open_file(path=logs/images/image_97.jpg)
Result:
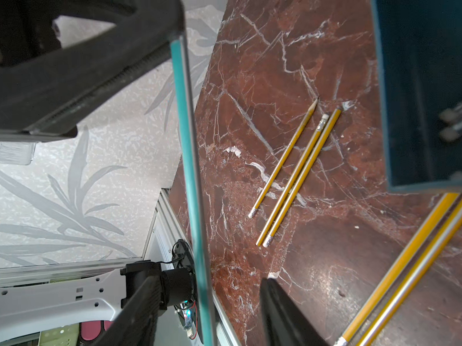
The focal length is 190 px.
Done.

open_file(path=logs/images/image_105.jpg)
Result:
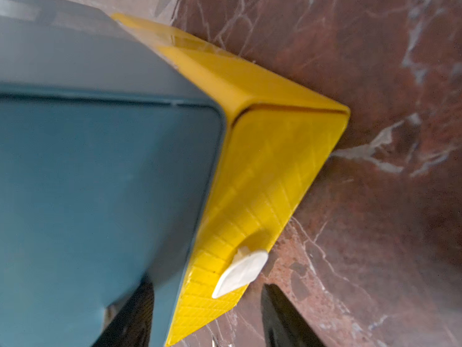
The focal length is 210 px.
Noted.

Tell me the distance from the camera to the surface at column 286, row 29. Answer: 13.3 cm
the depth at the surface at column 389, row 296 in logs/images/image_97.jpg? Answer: 18.6 cm
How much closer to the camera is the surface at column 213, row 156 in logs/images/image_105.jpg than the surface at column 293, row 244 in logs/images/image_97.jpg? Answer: 19.0 cm
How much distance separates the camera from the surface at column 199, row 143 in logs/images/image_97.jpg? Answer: 48.2 cm
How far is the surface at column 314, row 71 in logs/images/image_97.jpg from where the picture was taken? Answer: 27.0 cm
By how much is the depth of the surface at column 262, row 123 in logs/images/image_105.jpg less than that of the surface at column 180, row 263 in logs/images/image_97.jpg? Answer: 38.1 cm
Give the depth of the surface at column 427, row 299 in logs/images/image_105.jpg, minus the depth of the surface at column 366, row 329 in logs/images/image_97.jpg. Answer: -9.5 cm
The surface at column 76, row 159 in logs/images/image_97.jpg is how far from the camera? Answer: 47.8 cm
